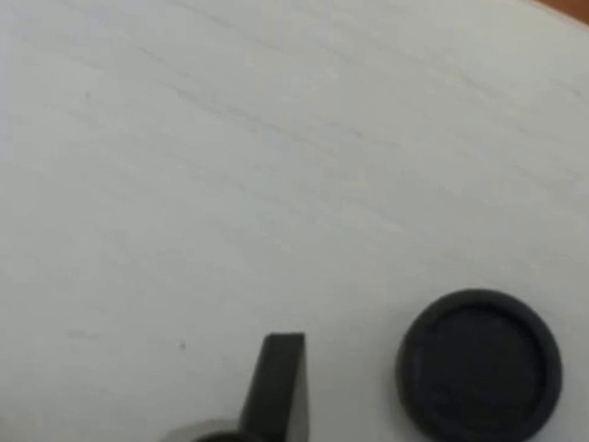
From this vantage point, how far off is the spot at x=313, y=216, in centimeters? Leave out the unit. 17.9
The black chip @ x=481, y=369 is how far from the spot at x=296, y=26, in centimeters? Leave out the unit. 8.3
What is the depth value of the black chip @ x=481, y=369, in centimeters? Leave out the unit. 16.4
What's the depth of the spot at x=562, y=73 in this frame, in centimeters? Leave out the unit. 18.9
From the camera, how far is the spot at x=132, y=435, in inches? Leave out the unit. 6.5
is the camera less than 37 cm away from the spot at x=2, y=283 Yes
